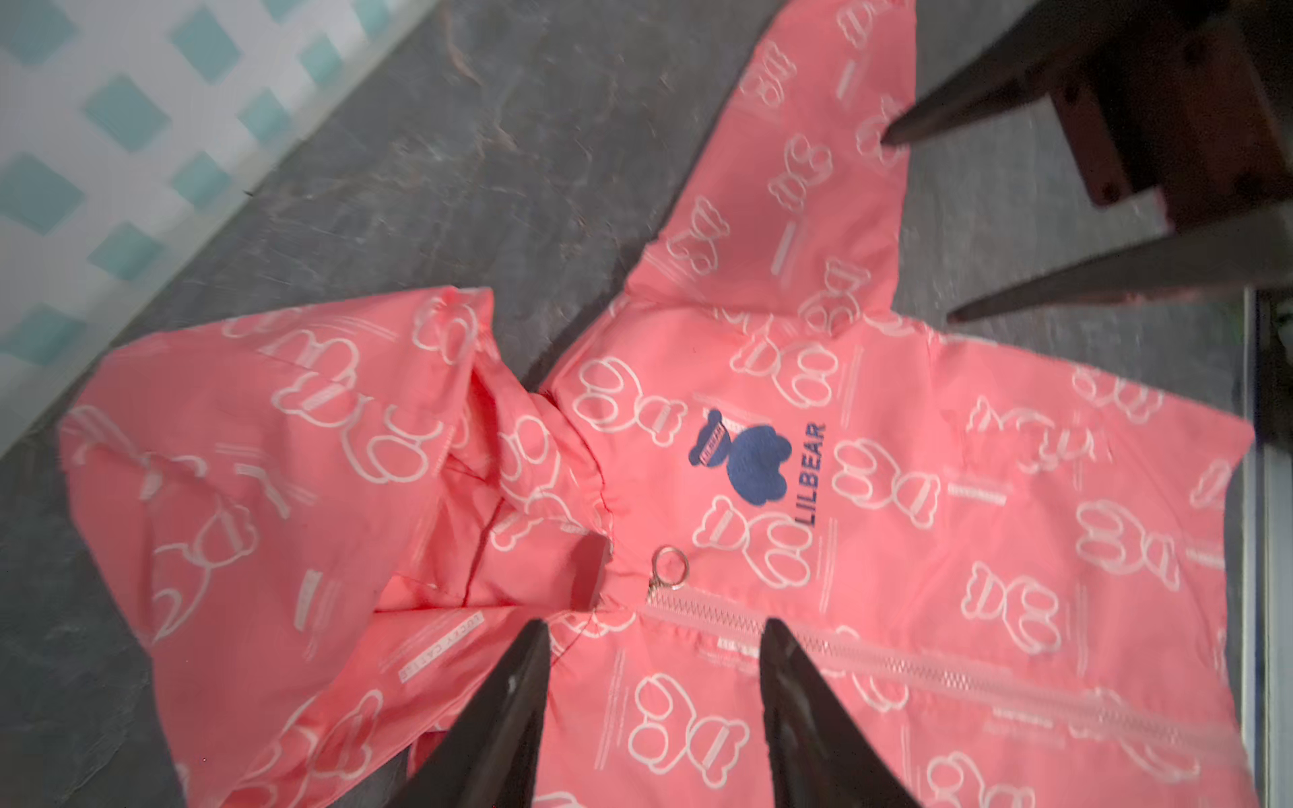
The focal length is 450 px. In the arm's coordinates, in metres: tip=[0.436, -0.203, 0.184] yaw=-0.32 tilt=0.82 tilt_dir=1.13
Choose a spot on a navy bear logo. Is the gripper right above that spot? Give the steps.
Navy bear logo: pixel (756, 452)
Going straight down, the gripper lands at: (614, 599)
Gap right in the image ~ 0.086 m
Gap up in the image ~ 0.077 m
Image right, in the arm's axes = (cos(yaw), sin(yaw)) = (cos(-0.32), sin(-0.32)) = (0.949, -0.315)
Image up, in the arm's axes = (-sin(yaw), cos(yaw)) = (0.315, 0.949)
Move = gap right * image right + gap up * image up = 0.086 * (0.949, -0.315) + 0.077 * (0.315, 0.949) = (0.106, 0.046) m
Goal = tip + move = (0.436, -0.203) + (0.106, 0.046) = (0.542, -0.157) m
Distance to move = sqrt(0.106**2 + 0.046**2) = 0.116 m
Lined up (within 0.02 m)? 0.116 >= 0.02, so no
